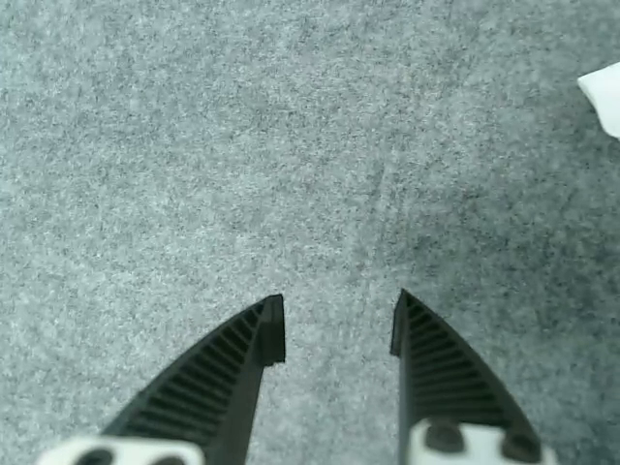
Does the white shirt at pixel (604, 92) sit beyond the 40 centimetres mark from the camera? Reply YES or NO.

NO

depth from camera for the spot at pixel (165, 129)
In cm, please. Digits only.

22.5

Estimate, in the real 3D scene, the distance from the spot at pixel (165, 129) to the white shirt at pixel (604, 92). In cm, please. Digits only.

20.4

How far back from the lens is the spot at pixel (594, 44)? In cm, please. Digits only.

19.2

Tell me how far into the scene the spot at pixel (398, 294) sits, measured from the camera. In cm, please. Digits only.

19.9

Give the depth of the spot at pixel (559, 401) relative to the camera. In cm, please. Digits only.

18.5

